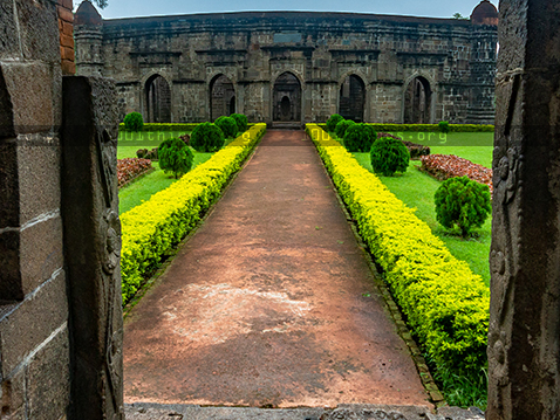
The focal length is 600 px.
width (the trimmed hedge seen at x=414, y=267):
0.49 m
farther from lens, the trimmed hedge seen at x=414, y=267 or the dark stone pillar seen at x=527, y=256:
The trimmed hedge
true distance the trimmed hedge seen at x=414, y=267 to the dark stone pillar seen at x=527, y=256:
2.11 m
